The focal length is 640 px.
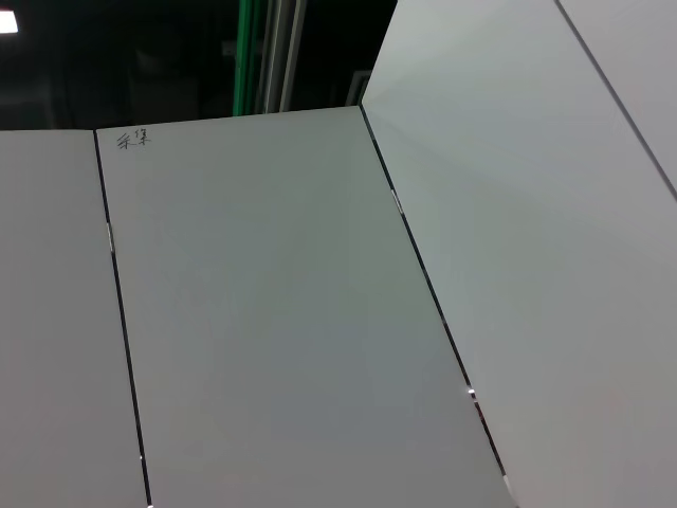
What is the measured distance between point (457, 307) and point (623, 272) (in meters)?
0.275

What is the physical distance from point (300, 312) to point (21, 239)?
0.358 metres

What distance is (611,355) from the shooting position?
1.863ft

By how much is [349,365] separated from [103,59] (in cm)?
226.5

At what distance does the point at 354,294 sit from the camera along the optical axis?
0.828 meters

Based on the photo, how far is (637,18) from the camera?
1.656ft

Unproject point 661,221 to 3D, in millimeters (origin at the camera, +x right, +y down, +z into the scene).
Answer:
(247, -27, 505)

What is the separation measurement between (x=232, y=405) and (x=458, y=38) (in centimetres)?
49.4

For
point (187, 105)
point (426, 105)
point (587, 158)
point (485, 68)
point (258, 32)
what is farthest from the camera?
point (187, 105)

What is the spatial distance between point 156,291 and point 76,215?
0.153 m

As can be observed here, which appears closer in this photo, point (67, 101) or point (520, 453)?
point (520, 453)

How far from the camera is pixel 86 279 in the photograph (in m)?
0.792

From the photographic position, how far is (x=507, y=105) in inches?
26.23

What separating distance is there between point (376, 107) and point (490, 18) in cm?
30.1

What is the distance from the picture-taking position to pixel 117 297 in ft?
2.579

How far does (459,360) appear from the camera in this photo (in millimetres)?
796

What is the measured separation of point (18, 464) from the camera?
26.94 inches

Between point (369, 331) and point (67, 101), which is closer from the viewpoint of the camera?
point (369, 331)

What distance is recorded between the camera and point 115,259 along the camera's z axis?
811 mm

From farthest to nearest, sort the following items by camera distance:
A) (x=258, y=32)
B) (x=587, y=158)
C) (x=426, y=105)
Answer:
1. (x=258, y=32)
2. (x=426, y=105)
3. (x=587, y=158)

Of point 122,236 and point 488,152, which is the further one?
point 122,236

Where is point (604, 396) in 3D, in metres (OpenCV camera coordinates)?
(0.233, 0.127, 0.582)

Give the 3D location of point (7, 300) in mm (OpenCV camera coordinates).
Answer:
(-398, 52, 763)
